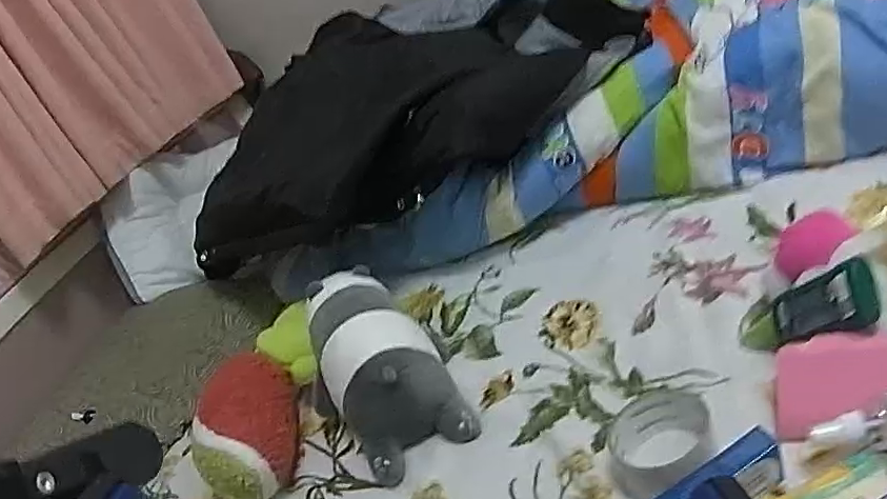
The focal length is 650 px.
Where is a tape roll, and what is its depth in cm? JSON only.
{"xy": [659, 432], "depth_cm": 49.9}
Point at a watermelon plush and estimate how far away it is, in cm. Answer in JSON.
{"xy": [248, 437], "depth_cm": 64.1}
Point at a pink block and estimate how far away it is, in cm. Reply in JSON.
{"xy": [838, 374], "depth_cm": 40.4}
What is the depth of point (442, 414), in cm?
63.1
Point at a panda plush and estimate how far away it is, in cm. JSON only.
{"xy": [380, 363], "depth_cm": 62.5}
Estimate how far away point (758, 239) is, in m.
0.622
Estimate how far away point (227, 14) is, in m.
1.560
